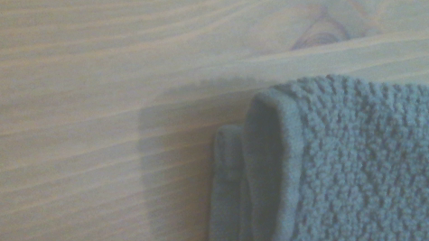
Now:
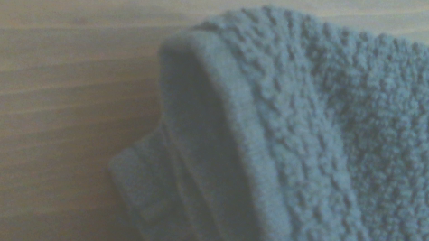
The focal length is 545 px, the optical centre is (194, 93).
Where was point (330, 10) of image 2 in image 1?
[410, 54]
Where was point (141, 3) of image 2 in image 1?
[304, 64]
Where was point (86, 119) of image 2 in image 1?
hidden
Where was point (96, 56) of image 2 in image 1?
hidden
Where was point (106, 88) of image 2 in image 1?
hidden
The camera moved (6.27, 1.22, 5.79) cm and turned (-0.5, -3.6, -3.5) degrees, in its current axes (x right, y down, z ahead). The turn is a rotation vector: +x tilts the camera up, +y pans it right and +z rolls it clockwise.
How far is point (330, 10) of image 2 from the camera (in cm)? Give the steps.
Same point in image 1: (410, 54)
Lens distortion: small
Corrected for the turn = (410, 54) rotated by (0.5, 3.6, 3.5) degrees = (453, 63)
Disparity in x = 453 − 330 = 123 px
Pixels from centre = 453 − 194 = 259 px
Depth = (focal length × move right − pixels from centre × move ahead) ÷ disparity = (545 × 6.27 − 259 × 5.79) ÷ 123 = (3417.15 − 1499.61) ÷ 123 = 1917.54 ÷ 123 = 15.6 cm
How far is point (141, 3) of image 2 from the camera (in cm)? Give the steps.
Same point in image 1: (304, 64)
Lens distortion: small
Corrected for the turn = (304, 64) rotated by (0.5, 3.6, 3.5) degrees = (342, 67)
Disparity in x = 342 − 141 = 201 px
Pixels from centre = 342 − 194 = 148 px
Depth = (focal length × move right − pixels from centre × move ahead) ÷ disparity = (545 × 6.27 − 148 × 5.79) ÷ 201 = (3417.15 − 856.92) ÷ 201 = 2560.23 ÷ 201 = 12.7 cm
